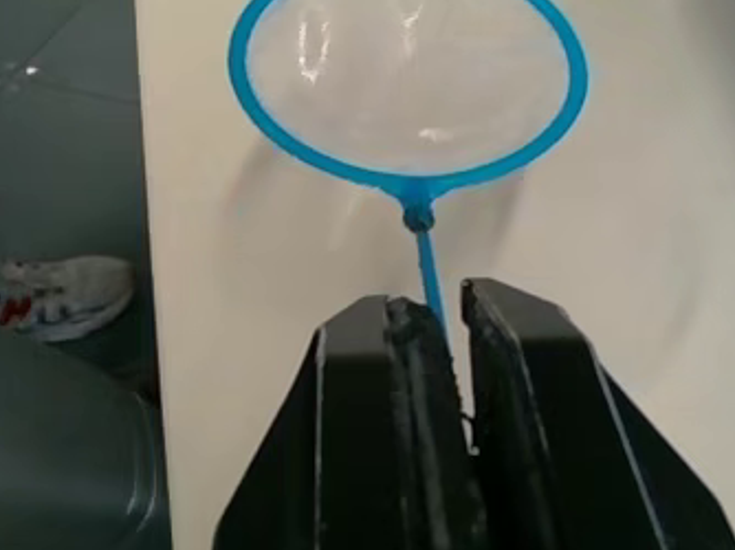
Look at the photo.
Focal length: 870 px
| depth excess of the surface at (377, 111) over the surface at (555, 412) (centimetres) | 11 |
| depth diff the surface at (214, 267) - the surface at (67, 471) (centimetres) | -15 |
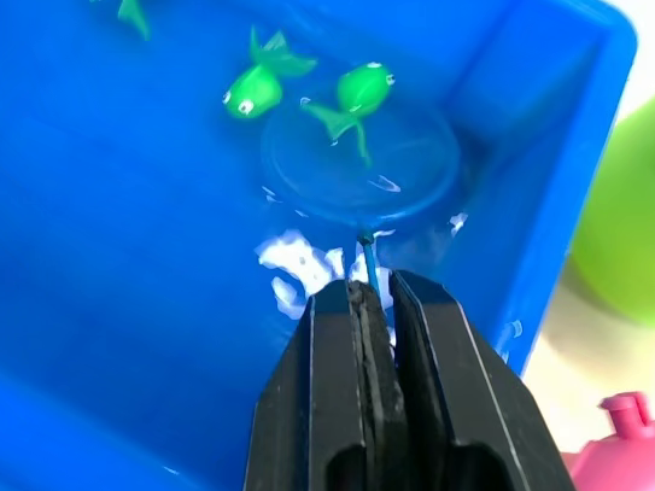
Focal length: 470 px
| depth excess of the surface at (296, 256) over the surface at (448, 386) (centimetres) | 11 |
